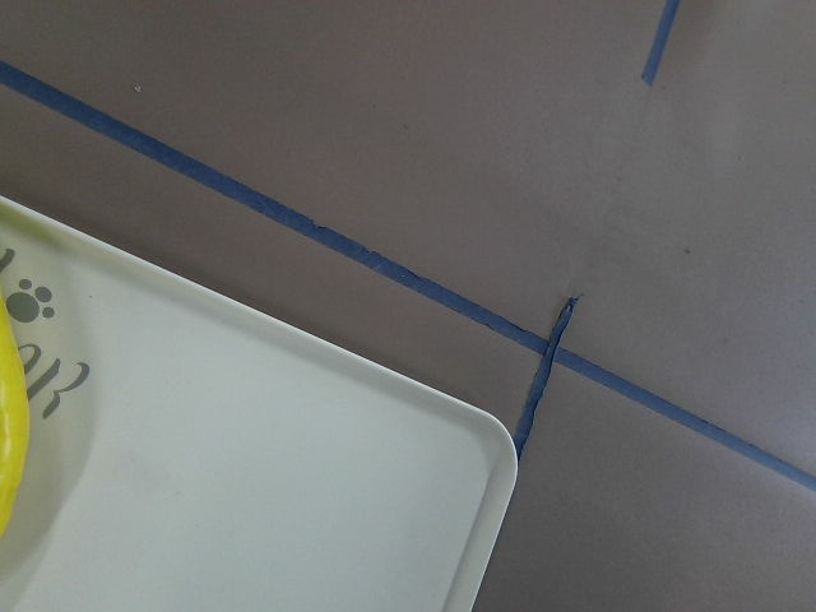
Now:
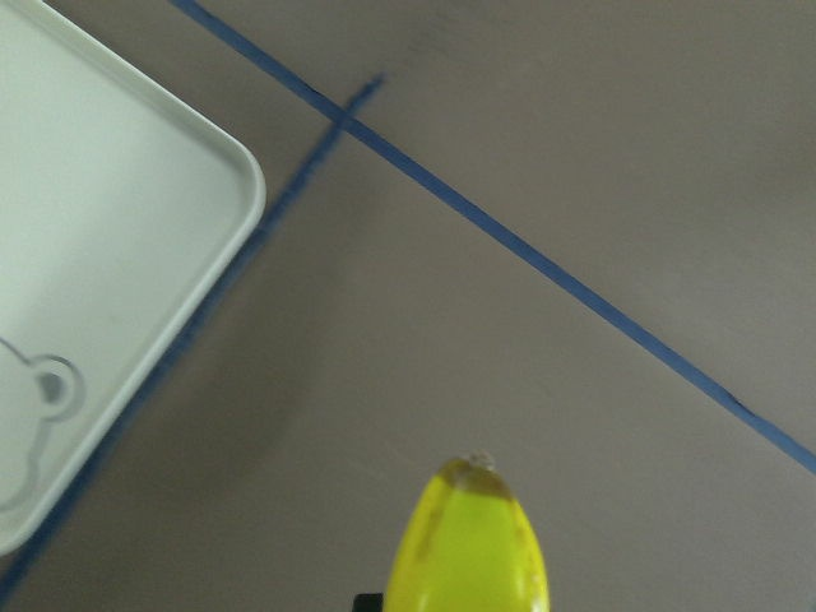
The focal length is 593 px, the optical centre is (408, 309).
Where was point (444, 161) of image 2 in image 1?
[634, 365]
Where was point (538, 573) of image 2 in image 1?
out of view
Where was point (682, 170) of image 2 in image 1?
[792, 319]
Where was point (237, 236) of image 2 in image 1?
[497, 499]
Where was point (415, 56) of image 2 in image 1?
[594, 271]
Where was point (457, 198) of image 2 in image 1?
[649, 396]
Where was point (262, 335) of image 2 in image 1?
[529, 580]
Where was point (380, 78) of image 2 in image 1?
[571, 301]
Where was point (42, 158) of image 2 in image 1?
[296, 480]
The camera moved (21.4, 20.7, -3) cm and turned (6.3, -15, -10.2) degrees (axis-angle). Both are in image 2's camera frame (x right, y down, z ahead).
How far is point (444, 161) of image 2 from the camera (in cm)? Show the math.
Match in image 1: (634, 365)
Lens distortion: small
Without the rotation = (634, 365) rotated by (-6.3, 15, 10.2) degrees = (820, 507)
Parallax in x = 820 - 444 = 376 px
Pixels from centre = 820 - 408 = 412 px
Depth = (focal length · move right - pixels from centre · move ahead) / parallax = (593 · 21.4 - 412 · (-3)) / 376 = (12690.2 - (-1236)) / 376 = 13926.2 / 376 = 37.0 cm
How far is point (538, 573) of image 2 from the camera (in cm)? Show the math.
Match in image 1: out of view, so can't triangulate
Depth by eye ≈ 12.7 cm
